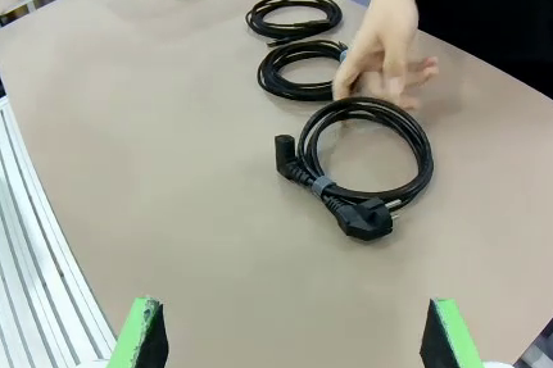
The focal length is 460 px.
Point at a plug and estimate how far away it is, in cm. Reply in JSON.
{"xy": [367, 221], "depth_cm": 40.7}
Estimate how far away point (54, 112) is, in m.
0.625
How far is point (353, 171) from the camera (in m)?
0.480
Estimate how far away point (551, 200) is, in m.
0.428
